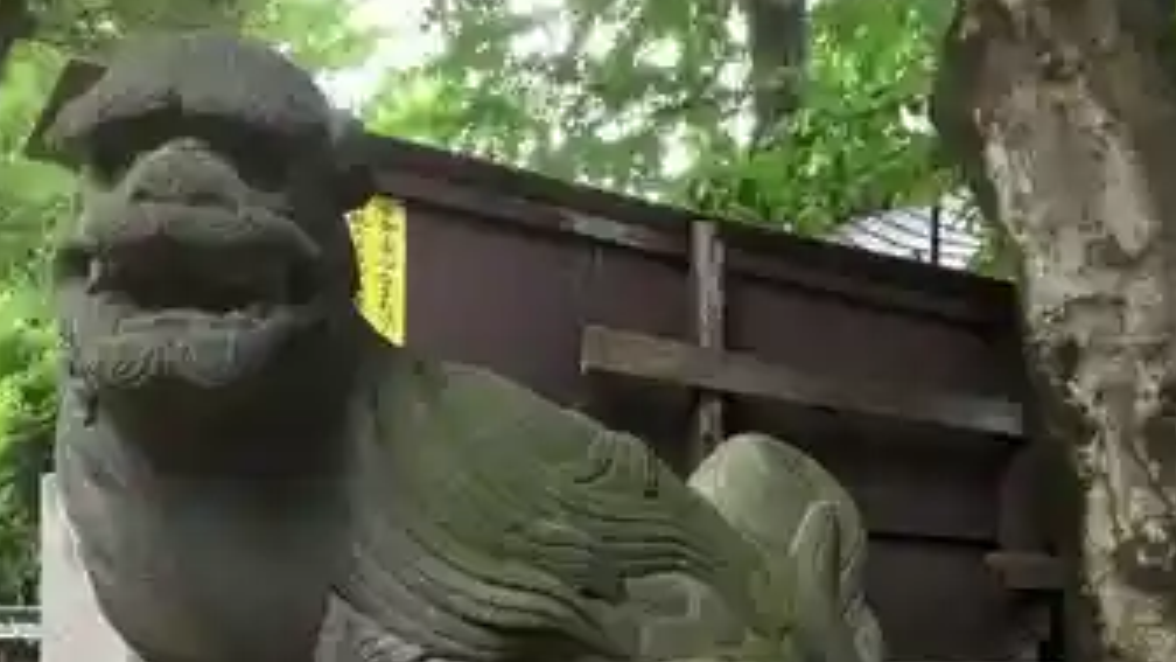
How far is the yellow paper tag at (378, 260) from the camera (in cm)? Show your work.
Edge pixels: (376, 195), (382, 334)
Real size ≈ 23.2 cm
Size in pixels = √((382 − 376)² + (334 − 195)²) = 139 px
Focal length ≈ 1610 px
Depth = focal length × real size / size in pixels = 1610 × 23.2 / 139 = 268.7 cm
